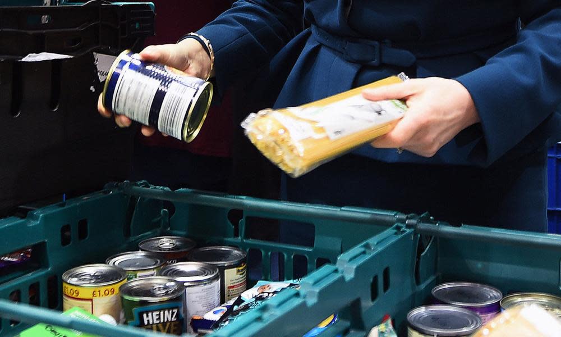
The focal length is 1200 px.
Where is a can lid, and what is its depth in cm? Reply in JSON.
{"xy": [467, 294], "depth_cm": 139.6}
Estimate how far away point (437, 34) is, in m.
1.48
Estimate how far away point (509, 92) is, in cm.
136.6
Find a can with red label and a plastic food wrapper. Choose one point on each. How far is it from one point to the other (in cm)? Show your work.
Can with red label: at (225, 267), depth ≈ 147.9 cm
Plastic food wrapper: at (322, 128), depth ≈ 124.8 cm
Gap across the image ≈ 19.9 cm
Depth gap = 147.9 − 124.8 = 23.1 cm
Distance = √(gap across the image² + depth gap²) = √(19.9² + 23.1²) = 30.5 cm
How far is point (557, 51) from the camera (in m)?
1.42
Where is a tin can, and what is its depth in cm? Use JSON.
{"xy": [157, 96], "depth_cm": 137.1}
